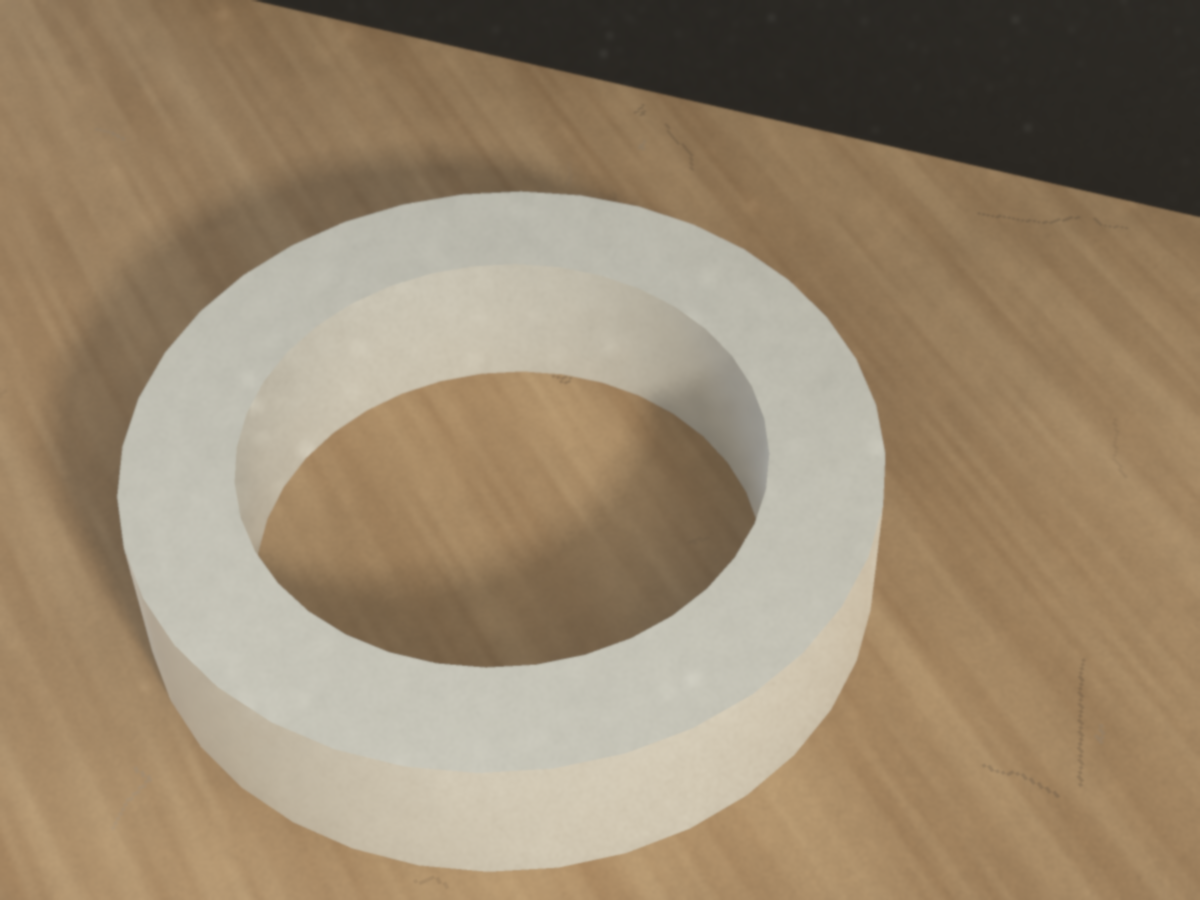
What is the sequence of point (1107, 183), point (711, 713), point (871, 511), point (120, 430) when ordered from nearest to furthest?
point (711, 713) → point (871, 511) → point (120, 430) → point (1107, 183)

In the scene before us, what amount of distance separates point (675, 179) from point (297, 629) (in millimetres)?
129

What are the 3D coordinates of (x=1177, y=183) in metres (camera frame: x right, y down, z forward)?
(0.098, -0.045, 0.387)

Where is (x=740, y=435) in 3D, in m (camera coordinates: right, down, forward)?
(0.021, -0.002, 0.346)

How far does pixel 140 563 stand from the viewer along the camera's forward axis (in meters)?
0.314

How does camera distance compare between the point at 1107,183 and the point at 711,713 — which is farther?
the point at 1107,183

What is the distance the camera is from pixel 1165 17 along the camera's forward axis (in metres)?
0.364

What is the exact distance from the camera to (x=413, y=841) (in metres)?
0.305

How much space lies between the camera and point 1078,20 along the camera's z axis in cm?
37.0

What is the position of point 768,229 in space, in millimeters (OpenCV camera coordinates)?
(29, -38, 390)

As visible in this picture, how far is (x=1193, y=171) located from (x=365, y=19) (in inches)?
6.03

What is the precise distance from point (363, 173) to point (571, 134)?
0.123 ft

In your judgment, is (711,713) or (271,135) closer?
(711,713)

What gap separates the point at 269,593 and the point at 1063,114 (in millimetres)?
163

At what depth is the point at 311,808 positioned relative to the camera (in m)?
0.308

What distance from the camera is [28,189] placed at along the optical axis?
400 mm

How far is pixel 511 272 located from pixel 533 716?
0.084m

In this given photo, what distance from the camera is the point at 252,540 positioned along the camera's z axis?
0.339 metres

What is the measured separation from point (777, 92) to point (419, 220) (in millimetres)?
80

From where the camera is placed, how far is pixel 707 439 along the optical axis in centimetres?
35.9

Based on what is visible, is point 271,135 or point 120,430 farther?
point 271,135

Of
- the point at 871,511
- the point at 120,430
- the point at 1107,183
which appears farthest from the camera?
the point at 1107,183

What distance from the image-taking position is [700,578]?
0.341 meters
